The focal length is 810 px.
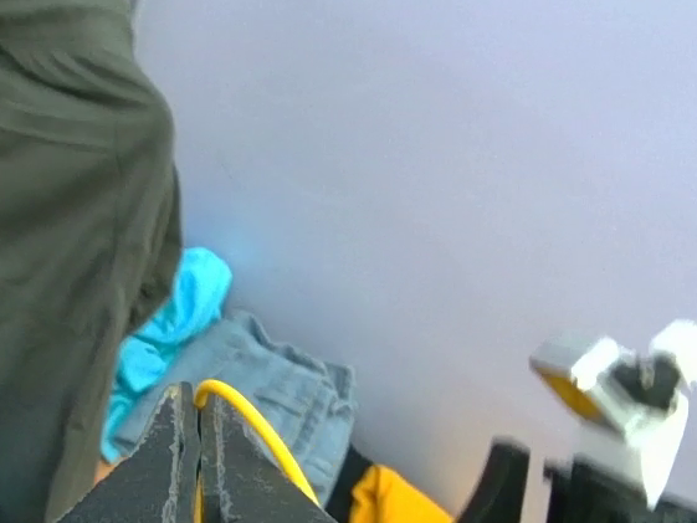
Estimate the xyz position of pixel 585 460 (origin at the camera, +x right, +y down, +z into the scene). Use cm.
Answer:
(10.2, 8.8, 37.2)

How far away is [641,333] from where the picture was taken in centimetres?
75.2

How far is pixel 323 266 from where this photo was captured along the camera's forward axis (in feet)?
2.921

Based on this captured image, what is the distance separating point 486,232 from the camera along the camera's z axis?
79.3 centimetres

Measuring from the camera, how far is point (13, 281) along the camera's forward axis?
1.770 feet

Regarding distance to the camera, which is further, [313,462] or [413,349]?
[413,349]

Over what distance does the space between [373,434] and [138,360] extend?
279 millimetres

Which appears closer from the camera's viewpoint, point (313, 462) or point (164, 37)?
point (313, 462)

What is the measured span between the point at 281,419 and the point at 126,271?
0.392 meters

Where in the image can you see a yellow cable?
(262, 430)

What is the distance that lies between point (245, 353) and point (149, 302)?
39.6 cm

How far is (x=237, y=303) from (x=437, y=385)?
0.841 ft

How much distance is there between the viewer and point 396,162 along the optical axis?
81.3cm

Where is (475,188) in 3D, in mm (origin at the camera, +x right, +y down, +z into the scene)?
(113, -67, 784)

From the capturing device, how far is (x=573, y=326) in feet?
2.558

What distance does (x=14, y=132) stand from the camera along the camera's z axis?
47.3 cm

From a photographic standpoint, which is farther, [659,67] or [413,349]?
[413,349]

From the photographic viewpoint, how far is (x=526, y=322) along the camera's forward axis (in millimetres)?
800
